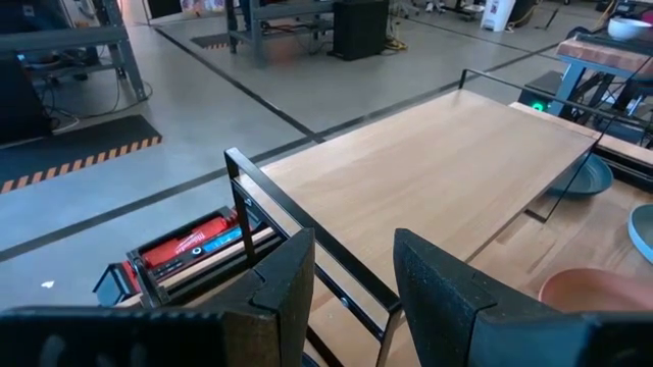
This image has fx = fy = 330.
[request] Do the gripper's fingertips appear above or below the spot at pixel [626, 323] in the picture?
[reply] Above
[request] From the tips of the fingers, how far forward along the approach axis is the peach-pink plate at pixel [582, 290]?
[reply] 24.5 cm
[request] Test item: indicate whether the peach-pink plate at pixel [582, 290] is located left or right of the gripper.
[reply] Right
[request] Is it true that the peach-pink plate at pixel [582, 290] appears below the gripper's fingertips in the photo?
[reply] Yes
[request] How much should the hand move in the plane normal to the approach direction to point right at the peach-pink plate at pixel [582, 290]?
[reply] Right: 30.6 cm / down: 20.6 cm
